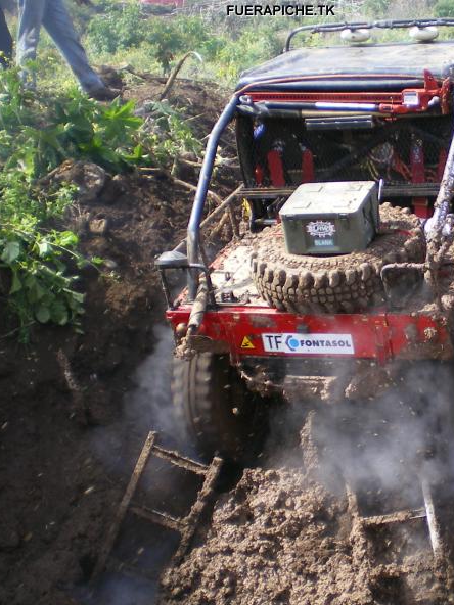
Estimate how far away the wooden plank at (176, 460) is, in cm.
496.5
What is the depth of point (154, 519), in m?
4.766
